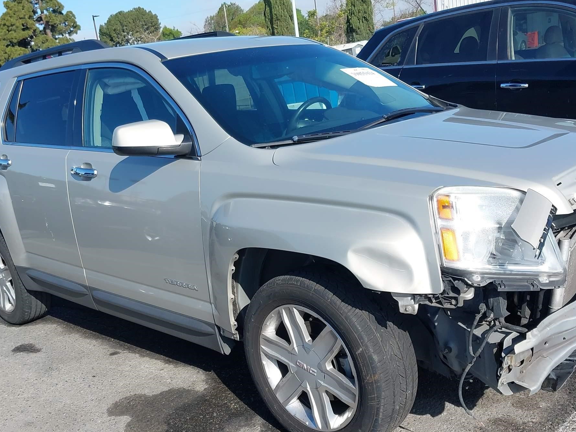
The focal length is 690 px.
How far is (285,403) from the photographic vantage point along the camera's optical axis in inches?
123

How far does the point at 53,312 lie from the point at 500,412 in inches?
147

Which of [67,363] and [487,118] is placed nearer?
[487,118]

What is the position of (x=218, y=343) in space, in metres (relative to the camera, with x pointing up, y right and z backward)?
(-0.64, -0.35, -3.42)

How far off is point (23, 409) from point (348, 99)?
100 inches

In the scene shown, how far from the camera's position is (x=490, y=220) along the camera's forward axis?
2466 millimetres

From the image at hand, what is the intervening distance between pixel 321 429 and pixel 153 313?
120cm

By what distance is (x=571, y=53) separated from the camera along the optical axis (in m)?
6.17

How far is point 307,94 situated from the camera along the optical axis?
3.68m

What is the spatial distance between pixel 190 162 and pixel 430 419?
1681 millimetres

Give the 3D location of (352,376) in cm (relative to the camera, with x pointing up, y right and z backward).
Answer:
(-67, 27, -286)

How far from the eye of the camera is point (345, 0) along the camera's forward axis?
4128 cm

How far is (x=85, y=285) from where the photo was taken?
4.14 m

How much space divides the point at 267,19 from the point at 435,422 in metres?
39.3

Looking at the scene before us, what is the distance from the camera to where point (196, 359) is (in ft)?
14.0

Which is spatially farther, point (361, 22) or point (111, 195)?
point (361, 22)

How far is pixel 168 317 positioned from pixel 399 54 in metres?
4.77

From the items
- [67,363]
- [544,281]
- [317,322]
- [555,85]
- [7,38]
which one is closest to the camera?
[544,281]

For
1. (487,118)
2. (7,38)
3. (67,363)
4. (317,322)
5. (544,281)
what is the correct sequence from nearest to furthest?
(544,281)
(317,322)
(487,118)
(67,363)
(7,38)

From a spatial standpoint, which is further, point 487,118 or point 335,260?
point 487,118

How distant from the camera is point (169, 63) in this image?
12.0ft

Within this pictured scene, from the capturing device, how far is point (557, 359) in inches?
103

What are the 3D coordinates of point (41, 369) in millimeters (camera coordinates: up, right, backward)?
(-1003, -1617, -4408)
